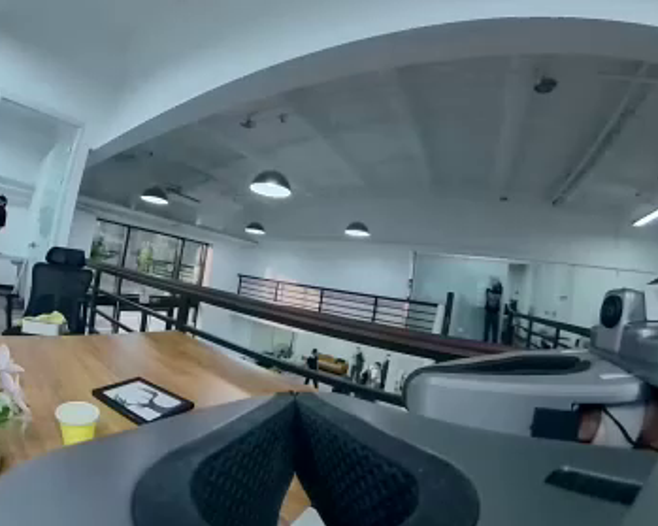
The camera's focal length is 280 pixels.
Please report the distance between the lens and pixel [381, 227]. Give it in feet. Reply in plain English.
19.7 feet or so.
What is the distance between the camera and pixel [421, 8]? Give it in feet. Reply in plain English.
Close to 3.2 feet.
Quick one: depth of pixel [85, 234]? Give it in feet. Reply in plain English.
The camera is 14.5 feet from pixel [85, 234].
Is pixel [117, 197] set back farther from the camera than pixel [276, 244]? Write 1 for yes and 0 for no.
0
